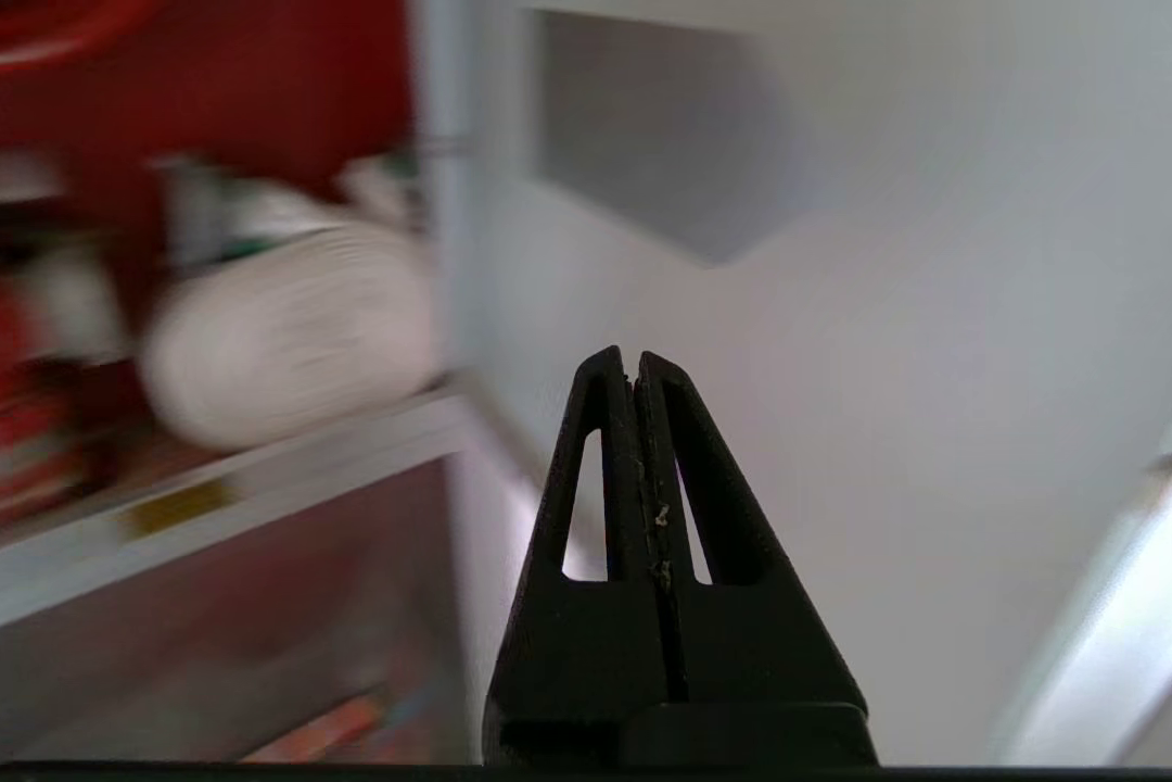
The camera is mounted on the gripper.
The longest visible dimension of the white hose at (291,340) is 28.2 centimeters.
In this image, the depth of the white hose at (291,340) is roughly 69.4 centimeters.
Measured across, the white hose at (291,340) comes to 17.8 centimeters.
